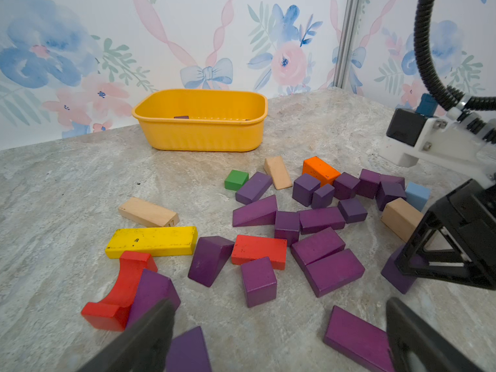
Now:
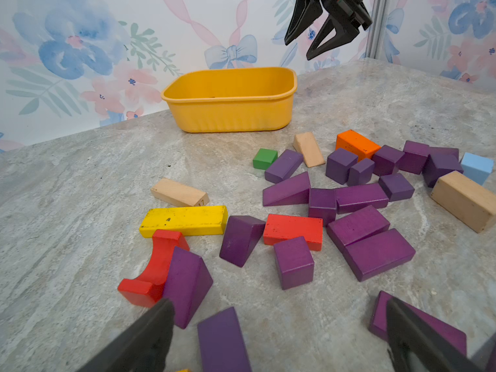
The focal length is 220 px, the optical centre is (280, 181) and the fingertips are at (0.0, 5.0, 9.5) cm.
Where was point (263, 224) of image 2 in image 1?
[231, 245]
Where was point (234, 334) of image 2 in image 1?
[200, 352]
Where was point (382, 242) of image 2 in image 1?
[338, 260]
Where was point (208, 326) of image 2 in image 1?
[175, 346]
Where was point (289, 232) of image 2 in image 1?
[256, 253]
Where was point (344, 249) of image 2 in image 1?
[305, 268]
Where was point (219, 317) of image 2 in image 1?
[186, 337]
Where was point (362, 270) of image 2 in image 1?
[319, 287]
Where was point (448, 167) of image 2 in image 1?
[394, 194]
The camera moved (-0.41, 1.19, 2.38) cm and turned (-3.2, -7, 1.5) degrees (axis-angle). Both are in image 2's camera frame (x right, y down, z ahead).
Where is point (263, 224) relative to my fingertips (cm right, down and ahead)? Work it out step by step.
Match in image 1: (231, 245)
Lens distortion: small
Corrected for the turn = (231, 245) rotated by (3.2, 7, -1.5) degrees = (261, 232)
Parallax in y = 232 - 224 = 8 px, too small to triangulate
Depth by eye ≈ 23.5 cm
Right of the camera ≈ -1.9 cm
Down from the camera ≈ 4.4 cm
From the fingertips = (right, down, depth) - fingertips = (-1.9, 4.4, 23.5) - (0.0, 5.0, 9.5) = (-1.9, -0.6, 14.0) cm
If I closed now, would that point be between the fingertips? no
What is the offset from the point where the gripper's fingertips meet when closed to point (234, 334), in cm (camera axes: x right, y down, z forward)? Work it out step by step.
Match in image 1: (200, 352)
Lens distortion: small
Corrected for the turn = (200, 352) rotated by (3.2, 7, -1.5) degrees = (236, 329)
Parallax in y = 329 - 334 = -5 px, too small to triangulate
Depth by eye ≈ 16.0 cm
Right of the camera ≈ -3.4 cm
Down from the camera ≈ 10.5 cm
From the fingertips = (right, down, depth) - fingertips = (-3.4, 10.5, 16.0) - (0.0, 5.0, 9.5) = (-3.4, 5.5, 6.5) cm
If I closed now, would that point be between the fingertips? no
